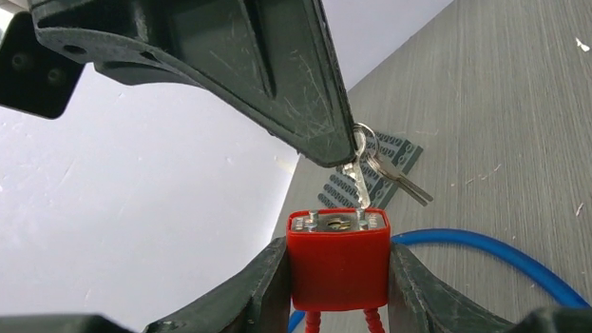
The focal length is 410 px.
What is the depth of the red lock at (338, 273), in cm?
13.7
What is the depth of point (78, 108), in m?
0.64
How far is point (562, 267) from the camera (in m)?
0.27
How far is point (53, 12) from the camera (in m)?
0.14
